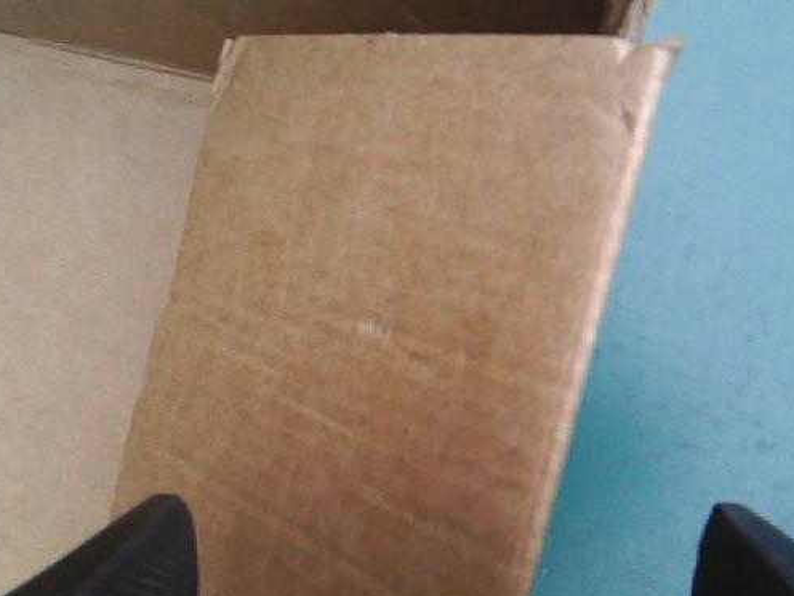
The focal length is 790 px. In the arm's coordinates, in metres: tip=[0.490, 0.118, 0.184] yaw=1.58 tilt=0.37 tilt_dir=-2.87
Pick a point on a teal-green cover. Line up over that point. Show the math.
Teal-green cover: pixel (793, 289)
Where the gripper would land: (447, 555)
Offset right in the picture ≈ 0.083 m
Offset up in the picture ≈ 0.049 m
Picture right, in the arm's axes = (cos(yaw), sin(yaw)) = (cos(1.58), sin(1.58)) = (-0.009, 1.000)
Picture up, in the arm's axes = (-sin(yaw), cos(yaw)) = (-1.000, -0.009)
Move = offset right × picture right + offset up × picture up = 0.083 × (-0.009, 1.000) + 0.049 × (-1.000, -0.009) = (-0.050, 0.083) m
Goal = tip + move = (0.490, 0.118) + (-0.050, 0.083) = (0.440, 0.201) m
Distance to move = √((-0.050)² + 0.083²) = 0.097 m
Already lined up (within 0.02 m)? 0.097 ≥ 0.02, so no
